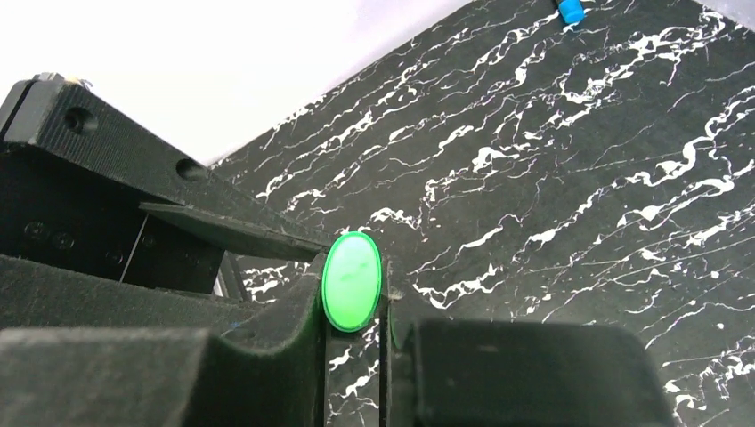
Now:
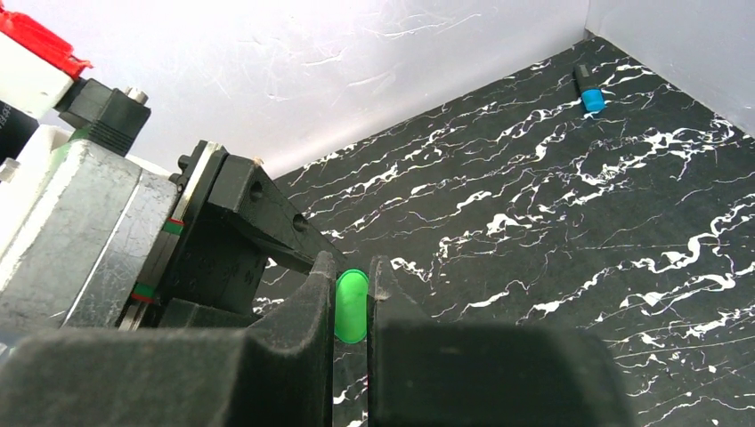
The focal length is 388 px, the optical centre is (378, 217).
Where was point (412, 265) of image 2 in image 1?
[400, 214]
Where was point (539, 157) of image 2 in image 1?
[520, 81]
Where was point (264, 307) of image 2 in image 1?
[255, 278]
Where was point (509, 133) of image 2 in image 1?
[485, 60]
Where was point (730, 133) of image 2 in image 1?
[721, 26]
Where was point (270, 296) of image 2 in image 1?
[258, 266]
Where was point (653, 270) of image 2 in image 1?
[648, 184]
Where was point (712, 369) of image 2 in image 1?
[715, 275]
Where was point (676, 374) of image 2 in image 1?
[678, 284]
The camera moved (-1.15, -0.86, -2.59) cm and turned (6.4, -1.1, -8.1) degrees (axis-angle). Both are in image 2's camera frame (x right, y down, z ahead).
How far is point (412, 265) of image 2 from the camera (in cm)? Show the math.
In image 1: (400, 214)
Lens distortion: small
With the camera's turn undone = (400, 214) rotated by (-6.4, 1.1, 8.1) degrees = (405, 261)
Disparity in x = 405 - 412 = -7 px, too small to triangulate
Estimated depth ≈ 51.1 cm
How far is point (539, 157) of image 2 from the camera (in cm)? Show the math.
In image 1: (520, 81)
Lens distortion: small
With the camera's turn undone = (520, 81) rotated by (-6.4, 1.1, 8.1) degrees = (539, 148)
Disparity in y = 148 - 157 = -9 px, too small to triangulate
Estimated depth ≈ 56.1 cm
